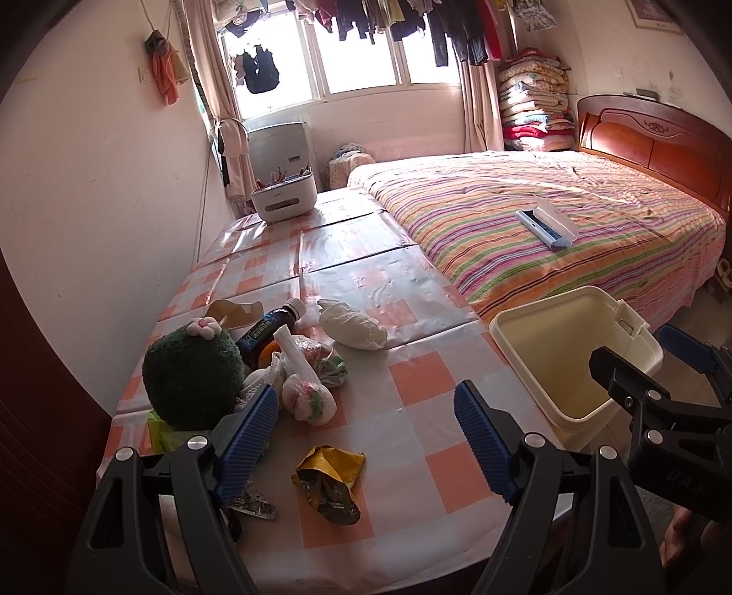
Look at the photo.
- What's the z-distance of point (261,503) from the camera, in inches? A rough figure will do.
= 7
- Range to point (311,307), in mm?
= 418
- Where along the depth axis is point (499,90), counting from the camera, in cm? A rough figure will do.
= 197
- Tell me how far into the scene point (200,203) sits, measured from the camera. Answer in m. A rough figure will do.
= 1.11
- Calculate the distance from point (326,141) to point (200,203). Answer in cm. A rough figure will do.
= 166
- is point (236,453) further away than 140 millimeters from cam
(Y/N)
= N.
